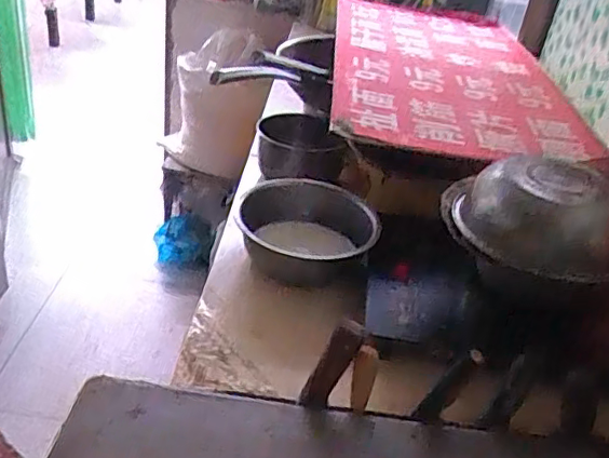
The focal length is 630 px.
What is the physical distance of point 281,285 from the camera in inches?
35.40

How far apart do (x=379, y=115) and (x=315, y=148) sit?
4.95 inches

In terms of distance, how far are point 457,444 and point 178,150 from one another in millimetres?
1796

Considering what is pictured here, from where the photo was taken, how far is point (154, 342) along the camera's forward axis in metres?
2.048

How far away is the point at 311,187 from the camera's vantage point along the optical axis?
100.2cm

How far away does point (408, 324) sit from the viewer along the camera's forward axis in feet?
2.534

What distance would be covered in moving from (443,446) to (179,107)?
181.0 cm

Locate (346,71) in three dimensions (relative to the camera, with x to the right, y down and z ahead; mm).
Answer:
(80, -302, 1206)

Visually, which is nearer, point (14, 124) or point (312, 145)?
point (312, 145)

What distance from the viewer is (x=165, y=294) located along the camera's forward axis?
7.168 ft

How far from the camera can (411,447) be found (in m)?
0.649

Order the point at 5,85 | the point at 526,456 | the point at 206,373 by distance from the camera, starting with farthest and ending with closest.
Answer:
the point at 5,85
the point at 206,373
the point at 526,456

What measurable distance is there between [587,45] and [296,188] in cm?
85.5

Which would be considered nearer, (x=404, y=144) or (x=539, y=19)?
(x=404, y=144)

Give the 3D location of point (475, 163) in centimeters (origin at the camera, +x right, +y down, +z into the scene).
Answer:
(25.0, -9.5, 91.7)

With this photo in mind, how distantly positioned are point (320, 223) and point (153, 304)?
1.353 m

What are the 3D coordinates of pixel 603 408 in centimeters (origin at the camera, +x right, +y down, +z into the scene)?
(33.7, 20.3, 71.0)

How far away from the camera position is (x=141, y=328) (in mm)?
2136

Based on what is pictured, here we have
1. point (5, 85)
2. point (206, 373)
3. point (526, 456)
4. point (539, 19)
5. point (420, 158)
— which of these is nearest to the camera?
point (526, 456)

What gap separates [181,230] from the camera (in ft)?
7.557

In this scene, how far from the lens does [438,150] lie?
98.1cm

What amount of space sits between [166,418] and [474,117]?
0.757 meters

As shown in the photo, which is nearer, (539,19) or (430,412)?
(430,412)
